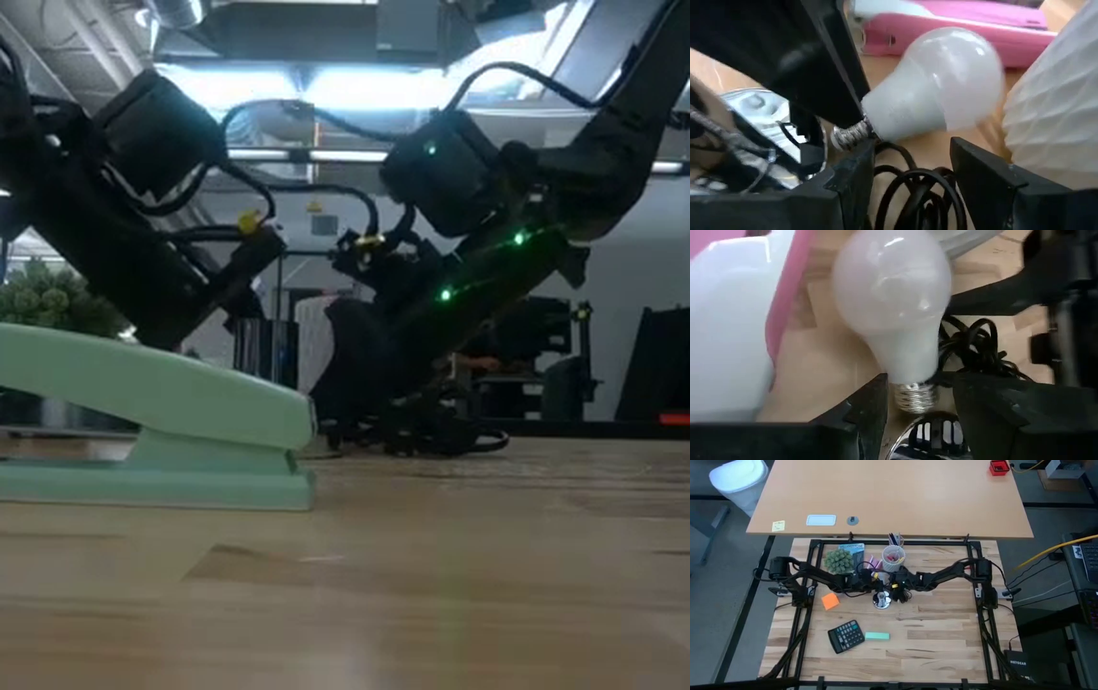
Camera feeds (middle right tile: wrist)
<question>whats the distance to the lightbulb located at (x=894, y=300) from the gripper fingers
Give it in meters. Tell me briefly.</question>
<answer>The lightbulb located at (x=894, y=300) sits 0.046 meters from the gripper's fingertips.</answer>
